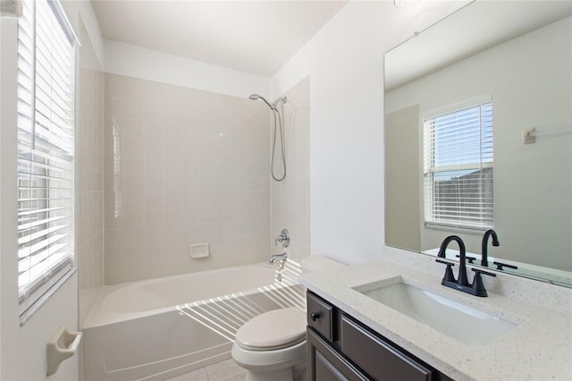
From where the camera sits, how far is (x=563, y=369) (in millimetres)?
562

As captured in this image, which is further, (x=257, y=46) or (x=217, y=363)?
(x=257, y=46)

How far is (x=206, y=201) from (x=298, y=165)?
3.43ft

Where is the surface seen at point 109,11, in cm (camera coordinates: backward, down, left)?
(-183, -132, 130)

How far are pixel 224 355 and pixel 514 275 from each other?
191cm

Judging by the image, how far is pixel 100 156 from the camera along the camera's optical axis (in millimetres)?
2090

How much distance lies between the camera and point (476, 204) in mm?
1073

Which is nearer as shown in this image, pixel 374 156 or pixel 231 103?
pixel 374 156

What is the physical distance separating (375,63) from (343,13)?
557 mm

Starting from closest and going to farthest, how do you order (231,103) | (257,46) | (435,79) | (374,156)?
(435,79), (374,156), (257,46), (231,103)

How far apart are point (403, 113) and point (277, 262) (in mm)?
1959

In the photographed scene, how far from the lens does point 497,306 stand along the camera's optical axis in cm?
87

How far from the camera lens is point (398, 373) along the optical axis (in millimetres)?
727

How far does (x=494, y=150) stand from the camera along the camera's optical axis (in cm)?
101

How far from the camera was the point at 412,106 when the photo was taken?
53.6 inches

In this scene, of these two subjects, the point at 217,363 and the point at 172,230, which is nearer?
the point at 217,363

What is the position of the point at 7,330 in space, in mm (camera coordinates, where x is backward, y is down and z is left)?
(-701, 393, 782)

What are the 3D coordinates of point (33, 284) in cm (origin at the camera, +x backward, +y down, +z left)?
(-90, 34, 91)

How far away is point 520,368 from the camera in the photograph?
57 cm

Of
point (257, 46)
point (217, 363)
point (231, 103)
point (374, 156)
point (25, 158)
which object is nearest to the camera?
point (25, 158)

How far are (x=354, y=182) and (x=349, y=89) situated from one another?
0.65 m

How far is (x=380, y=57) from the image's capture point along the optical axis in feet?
4.99

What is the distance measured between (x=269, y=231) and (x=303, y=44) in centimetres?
197
